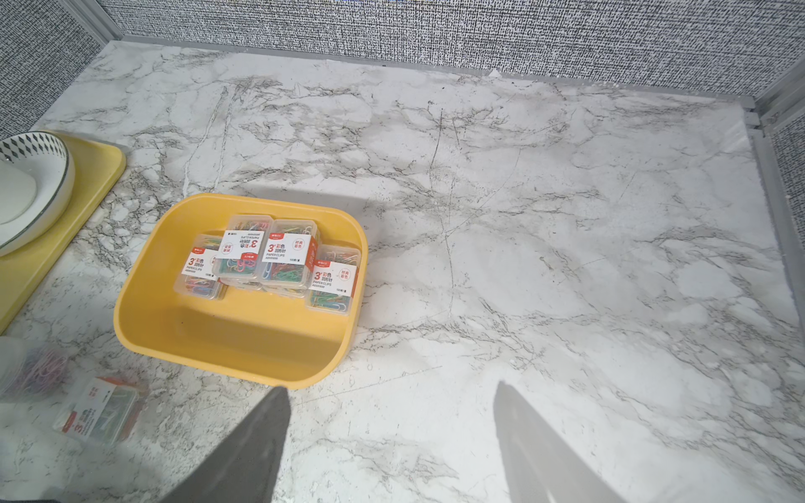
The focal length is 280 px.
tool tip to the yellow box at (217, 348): 301 mm
